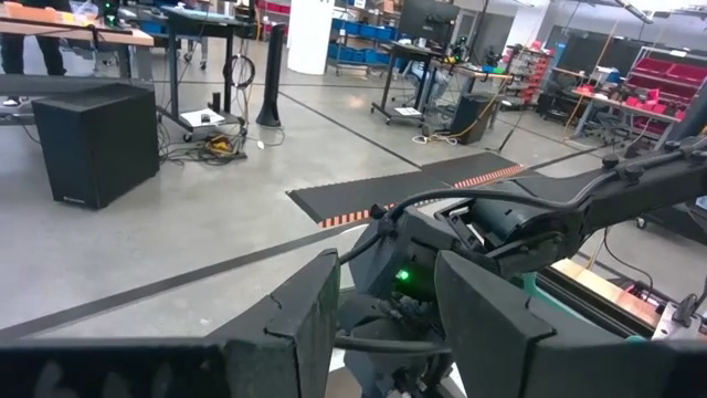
Q: distance from camera to the point at <267, 126>? Use feet.
A: About 12.0 feet.
Q: Distance of the point at <136, 236> from the lens? Use feet.
A: 6.2 feet or so.
Q: Which lies at the greater depth: the point at <436, 44> or the point at <8, 178>?
A: The farther one is the point at <436, 44>.
Q: how far is it the point at <436, 44> to the point at <136, 236>
Use feet.
A: Close to 12.2 feet.
Q: Find the depth of the point at <207, 20>. Use feet.
A: 9.0 feet or so.
Q: Depth estimate for the point at <239, 272>, please. Use feet.
A: About 6.0 feet.
Q: Estimate depth: the point at <280, 33>. Use feet.
A: The point at <280, 33> sits about 10.7 feet away.
